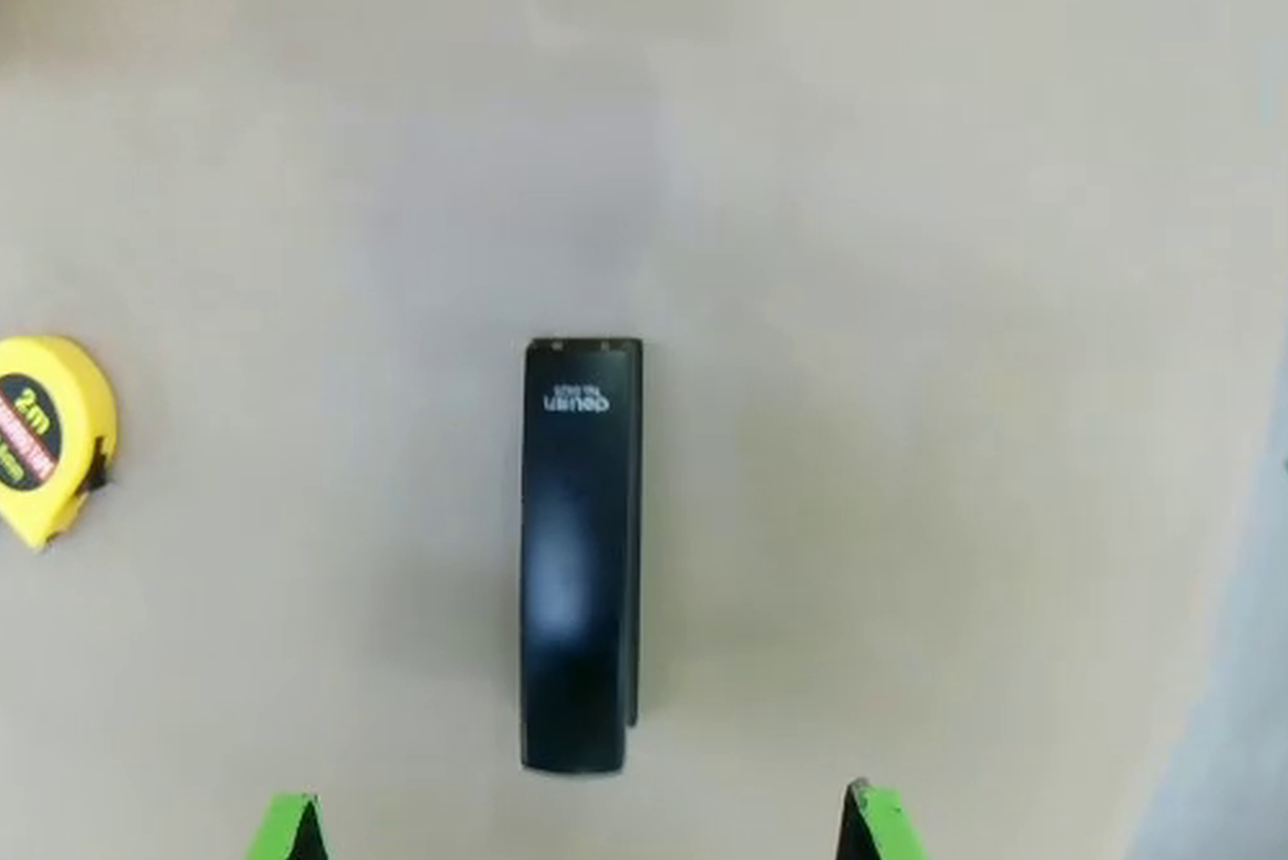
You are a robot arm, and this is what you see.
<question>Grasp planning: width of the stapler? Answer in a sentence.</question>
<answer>It's about 3.0 cm across.</answer>
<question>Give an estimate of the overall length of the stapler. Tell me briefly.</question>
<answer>11.4 cm or so.</answer>
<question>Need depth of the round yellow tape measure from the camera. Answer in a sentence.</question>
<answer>I'd estimate 26.9 cm.</answer>
